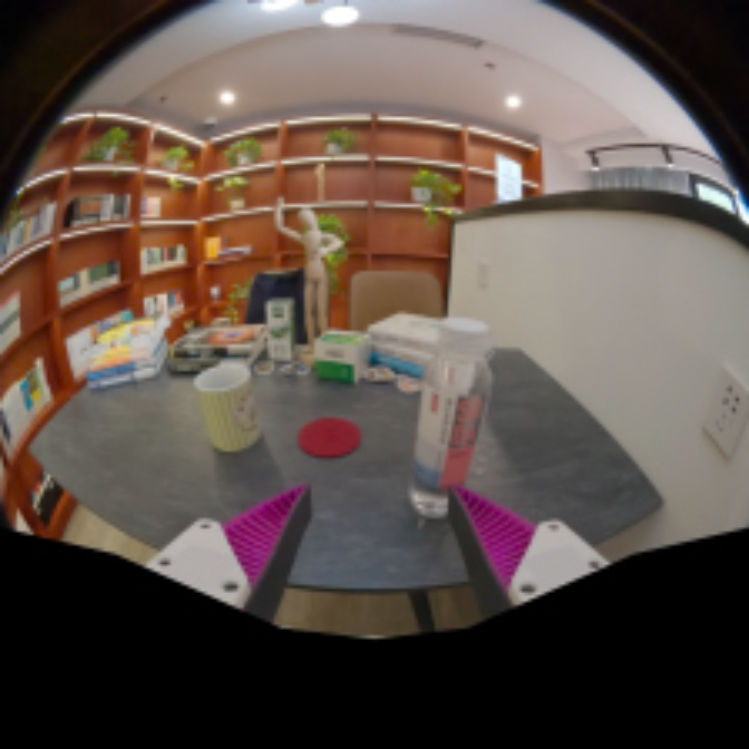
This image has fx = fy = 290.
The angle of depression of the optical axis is 26°.
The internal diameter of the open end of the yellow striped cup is 7 centimetres.
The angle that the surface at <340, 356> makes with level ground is 88°.
